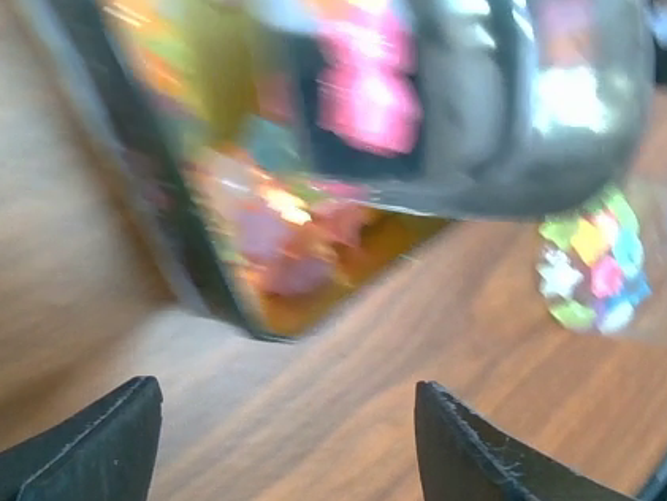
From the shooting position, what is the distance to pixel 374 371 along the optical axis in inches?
10.42

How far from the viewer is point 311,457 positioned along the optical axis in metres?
0.25

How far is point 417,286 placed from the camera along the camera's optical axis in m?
0.28

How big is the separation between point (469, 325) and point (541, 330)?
54 mm

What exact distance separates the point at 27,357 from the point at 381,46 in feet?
0.46

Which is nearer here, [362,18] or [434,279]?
[362,18]

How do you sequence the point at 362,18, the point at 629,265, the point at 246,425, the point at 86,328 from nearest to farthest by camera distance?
the point at 362,18
the point at 86,328
the point at 246,425
the point at 629,265

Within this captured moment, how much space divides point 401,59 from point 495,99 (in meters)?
0.03

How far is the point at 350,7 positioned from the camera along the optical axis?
15.1cm

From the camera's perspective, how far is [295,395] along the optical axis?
24.3 cm

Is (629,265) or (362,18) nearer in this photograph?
(362,18)

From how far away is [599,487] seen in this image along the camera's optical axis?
84 mm

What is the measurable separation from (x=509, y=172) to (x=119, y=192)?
0.12 metres

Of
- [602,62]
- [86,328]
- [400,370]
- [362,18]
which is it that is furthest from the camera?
[400,370]

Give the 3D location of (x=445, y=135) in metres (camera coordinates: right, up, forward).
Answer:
(0.029, 0.029, 0.162)

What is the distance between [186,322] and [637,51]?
0.551 ft

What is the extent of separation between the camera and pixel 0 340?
7.25 inches

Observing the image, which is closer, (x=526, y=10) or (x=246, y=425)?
(x=526, y=10)

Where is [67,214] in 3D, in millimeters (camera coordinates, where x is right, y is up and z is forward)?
(-84, 11, 194)

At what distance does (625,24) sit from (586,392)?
0.760ft

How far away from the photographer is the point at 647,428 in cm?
39.1

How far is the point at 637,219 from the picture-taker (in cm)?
35.1

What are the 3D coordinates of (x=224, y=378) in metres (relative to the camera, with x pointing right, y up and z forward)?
(-0.041, -0.047, 0.226)
